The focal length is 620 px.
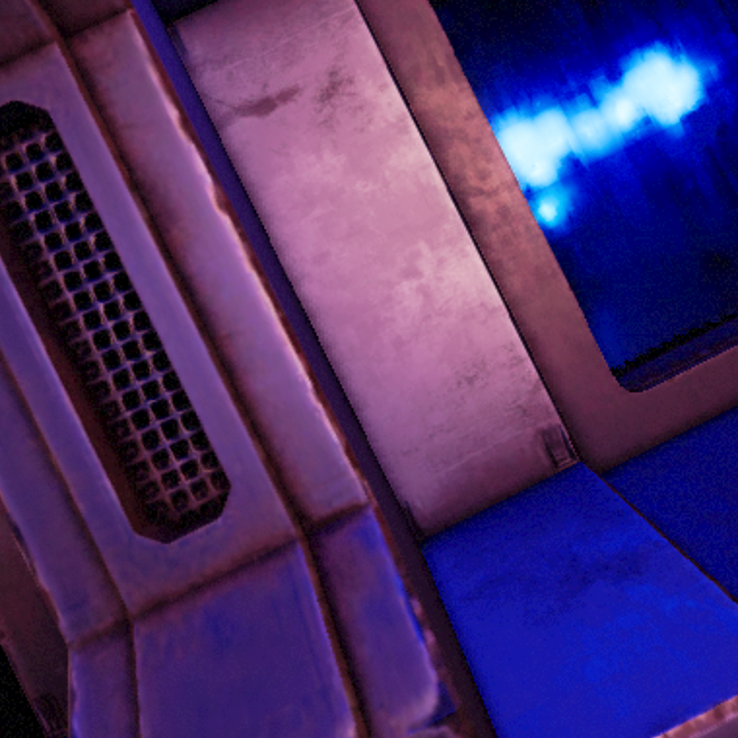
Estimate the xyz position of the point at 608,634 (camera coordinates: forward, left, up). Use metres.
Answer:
(0.97, -0.35, -0.39)

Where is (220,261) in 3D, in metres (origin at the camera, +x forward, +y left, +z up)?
(0.73, 0.18, 0.13)

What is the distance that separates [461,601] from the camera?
1.15 metres

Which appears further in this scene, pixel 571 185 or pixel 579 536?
pixel 571 185

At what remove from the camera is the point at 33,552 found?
75cm

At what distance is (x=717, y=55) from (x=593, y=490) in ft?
3.95

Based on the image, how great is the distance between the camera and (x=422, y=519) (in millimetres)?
1337

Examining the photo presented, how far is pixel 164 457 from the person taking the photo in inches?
31.3

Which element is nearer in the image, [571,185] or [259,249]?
[259,249]

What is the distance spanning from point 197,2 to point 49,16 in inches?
25.2

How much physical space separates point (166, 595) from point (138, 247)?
0.41 metres

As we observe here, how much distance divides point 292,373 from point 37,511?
343mm

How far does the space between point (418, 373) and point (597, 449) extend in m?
0.48

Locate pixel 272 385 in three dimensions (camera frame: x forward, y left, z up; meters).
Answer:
(0.75, 0.12, -0.02)

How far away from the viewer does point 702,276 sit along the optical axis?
1.63 m

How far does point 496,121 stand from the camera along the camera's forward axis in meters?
1.57

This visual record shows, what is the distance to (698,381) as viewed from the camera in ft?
4.81

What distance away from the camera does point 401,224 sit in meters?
1.29

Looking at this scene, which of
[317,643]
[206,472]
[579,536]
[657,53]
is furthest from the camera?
[657,53]

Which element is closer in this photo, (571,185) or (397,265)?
(397,265)

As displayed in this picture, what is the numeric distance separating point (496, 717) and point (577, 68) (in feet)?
4.82

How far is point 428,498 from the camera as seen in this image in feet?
4.38

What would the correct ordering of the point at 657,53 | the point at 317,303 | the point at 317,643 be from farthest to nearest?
the point at 657,53, the point at 317,303, the point at 317,643
